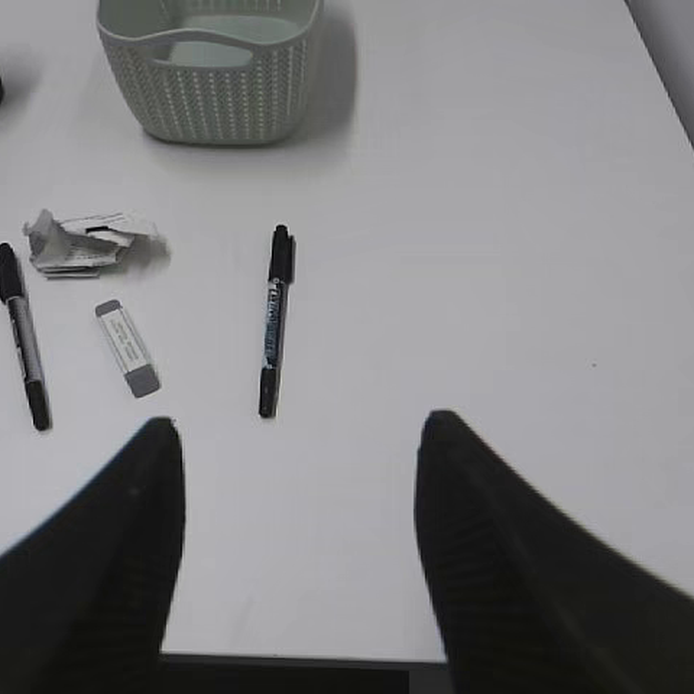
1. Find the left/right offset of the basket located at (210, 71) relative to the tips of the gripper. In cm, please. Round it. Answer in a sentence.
Compared with the fingertips, the basket located at (210, 71) sits off to the side by 5 centimeters left.
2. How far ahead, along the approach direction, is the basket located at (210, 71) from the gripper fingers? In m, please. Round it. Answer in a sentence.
Measured along the approach axis, the fingertips are short of the basket located at (210, 71) by 0.38 meters.
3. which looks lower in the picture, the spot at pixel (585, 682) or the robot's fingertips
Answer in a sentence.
In the picture, the spot at pixel (585, 682) appears lower than the robot's fingertips.
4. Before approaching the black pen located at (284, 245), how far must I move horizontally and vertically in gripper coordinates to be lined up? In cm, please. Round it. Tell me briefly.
Move the gripper 1 centimeter left and 7 centimeters down.
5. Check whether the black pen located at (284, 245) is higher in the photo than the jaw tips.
Yes.
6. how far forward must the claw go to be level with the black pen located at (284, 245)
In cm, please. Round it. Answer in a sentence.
Moving straight along its axis, the tool tip reaches the level of the black pen located at (284, 245) after 33 centimeters.
